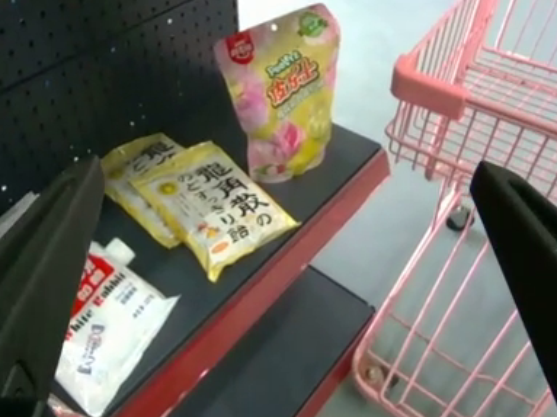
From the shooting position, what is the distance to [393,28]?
6.595 ft

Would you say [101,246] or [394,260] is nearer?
[101,246]

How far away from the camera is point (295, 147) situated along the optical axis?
619 millimetres

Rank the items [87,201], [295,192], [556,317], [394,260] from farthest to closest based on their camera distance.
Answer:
[394,260] → [295,192] → [87,201] → [556,317]

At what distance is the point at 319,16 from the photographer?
0.58 m

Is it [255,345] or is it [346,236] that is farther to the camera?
[346,236]

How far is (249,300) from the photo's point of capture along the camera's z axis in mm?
539

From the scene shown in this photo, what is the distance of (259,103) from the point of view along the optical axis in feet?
1.85

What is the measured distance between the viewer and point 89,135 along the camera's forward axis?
24.60 inches

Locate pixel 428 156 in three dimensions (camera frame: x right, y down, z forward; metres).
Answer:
(0.155, -0.054, 0.500)

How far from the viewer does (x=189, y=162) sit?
63.6 centimetres

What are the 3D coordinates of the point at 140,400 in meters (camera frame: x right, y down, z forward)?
(-0.131, 0.183, 0.452)

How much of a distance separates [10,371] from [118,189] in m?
0.55

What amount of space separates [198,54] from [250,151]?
8.11 inches

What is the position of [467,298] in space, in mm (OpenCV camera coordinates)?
(419, 200, 1084)

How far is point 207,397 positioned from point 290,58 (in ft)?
1.86

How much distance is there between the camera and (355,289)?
3.586 ft

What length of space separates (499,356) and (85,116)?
901 mm

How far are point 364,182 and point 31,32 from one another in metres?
0.45

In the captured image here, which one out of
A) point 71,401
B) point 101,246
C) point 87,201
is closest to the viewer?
point 87,201

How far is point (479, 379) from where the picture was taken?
37.45 inches

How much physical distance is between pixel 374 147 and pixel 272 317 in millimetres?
393
